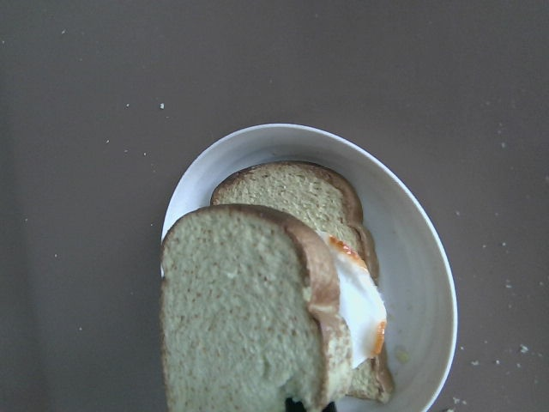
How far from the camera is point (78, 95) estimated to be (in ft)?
1.200

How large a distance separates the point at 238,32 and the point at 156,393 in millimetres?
315

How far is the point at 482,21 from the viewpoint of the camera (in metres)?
0.193

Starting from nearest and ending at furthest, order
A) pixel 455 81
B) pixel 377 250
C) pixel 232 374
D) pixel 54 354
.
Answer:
pixel 232 374, pixel 455 81, pixel 377 250, pixel 54 354

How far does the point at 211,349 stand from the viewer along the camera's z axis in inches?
5.65

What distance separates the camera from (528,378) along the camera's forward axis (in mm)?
202

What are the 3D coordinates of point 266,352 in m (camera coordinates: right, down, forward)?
(-0.003, 0.048, 0.129)

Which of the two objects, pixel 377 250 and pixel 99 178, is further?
pixel 99 178

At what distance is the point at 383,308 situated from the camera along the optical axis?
213 millimetres

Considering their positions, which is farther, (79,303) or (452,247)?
(79,303)

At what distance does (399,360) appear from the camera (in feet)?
0.758

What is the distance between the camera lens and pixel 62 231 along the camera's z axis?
408 millimetres

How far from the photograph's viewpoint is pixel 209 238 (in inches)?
5.78

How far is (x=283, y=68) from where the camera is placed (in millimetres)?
253

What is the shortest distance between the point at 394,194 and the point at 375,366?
0.098 meters

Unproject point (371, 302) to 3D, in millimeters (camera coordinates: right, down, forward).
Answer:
(51, 53, 214)

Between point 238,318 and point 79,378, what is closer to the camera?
point 238,318

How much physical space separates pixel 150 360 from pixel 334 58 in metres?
0.300

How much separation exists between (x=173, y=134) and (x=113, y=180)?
0.283 feet

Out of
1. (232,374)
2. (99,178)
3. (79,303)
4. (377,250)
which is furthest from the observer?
(79,303)

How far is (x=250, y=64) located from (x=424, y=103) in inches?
4.59

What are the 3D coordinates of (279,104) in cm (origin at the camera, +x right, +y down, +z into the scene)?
(0.2, -6.5, 25.8)

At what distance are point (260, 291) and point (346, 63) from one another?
15.6 cm
